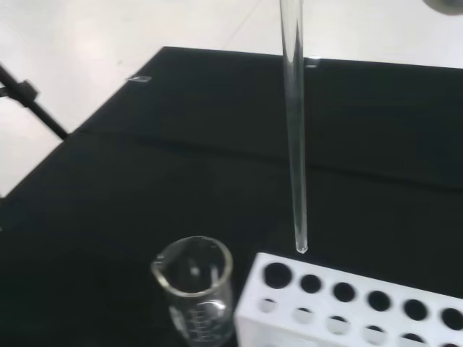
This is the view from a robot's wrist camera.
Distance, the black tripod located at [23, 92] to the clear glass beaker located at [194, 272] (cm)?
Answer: 46.3 cm
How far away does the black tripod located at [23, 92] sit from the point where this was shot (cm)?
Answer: 71.5 cm
